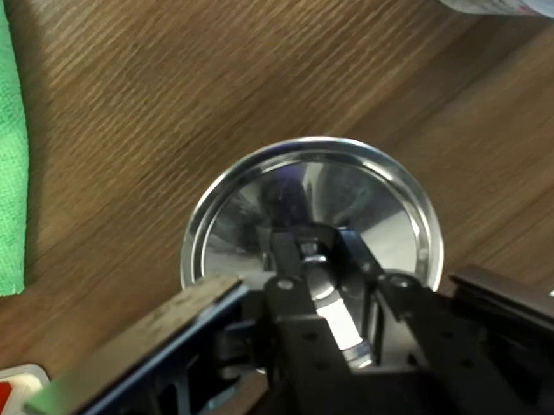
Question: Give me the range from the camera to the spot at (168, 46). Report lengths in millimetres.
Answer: Approx. 199 millimetres

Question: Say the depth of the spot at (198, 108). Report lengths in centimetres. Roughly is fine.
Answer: Approx. 21 centimetres

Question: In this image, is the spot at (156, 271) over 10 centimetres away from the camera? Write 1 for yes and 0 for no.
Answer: 1

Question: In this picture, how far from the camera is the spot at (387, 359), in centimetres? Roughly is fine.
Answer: Approx. 12 centimetres

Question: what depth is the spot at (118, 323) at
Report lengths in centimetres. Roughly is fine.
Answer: Approx. 25 centimetres

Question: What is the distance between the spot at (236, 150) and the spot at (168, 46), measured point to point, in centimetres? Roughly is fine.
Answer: Approx. 6 centimetres

